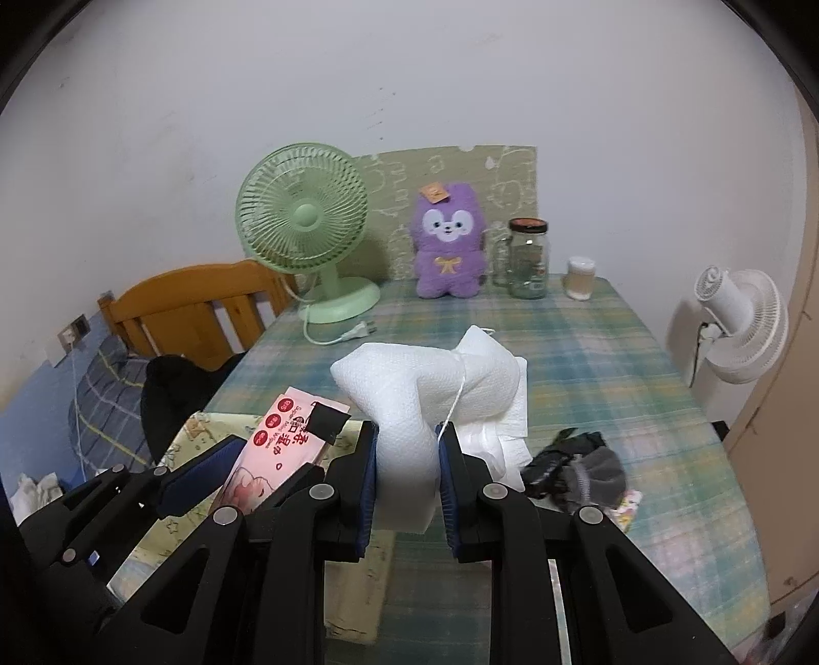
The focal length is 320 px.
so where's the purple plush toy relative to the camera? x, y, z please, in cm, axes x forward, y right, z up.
[54.5, 7.8, 15.8]

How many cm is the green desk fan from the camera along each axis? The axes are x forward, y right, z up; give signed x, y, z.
[40.9, -15.3, 22.2]

